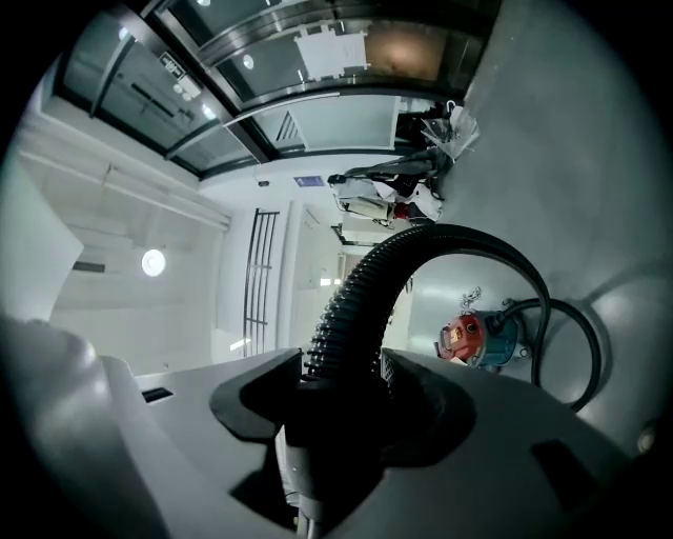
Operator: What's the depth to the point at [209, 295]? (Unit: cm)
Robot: approximately 363.1 cm
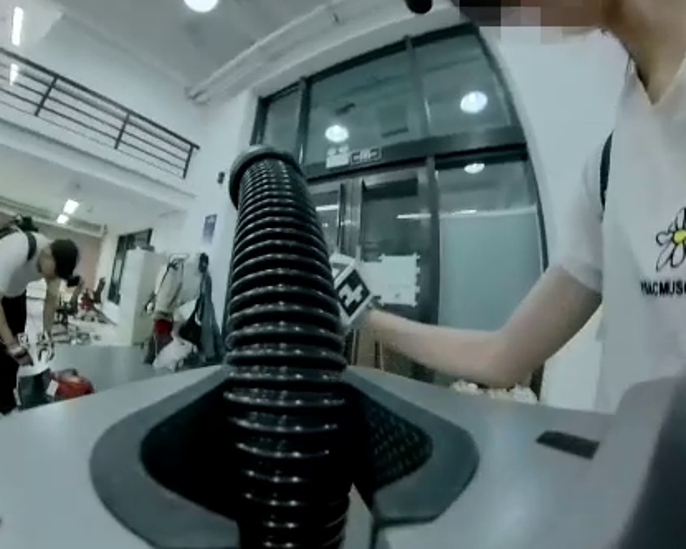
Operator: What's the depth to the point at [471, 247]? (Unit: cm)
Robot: approximately 223.8 cm
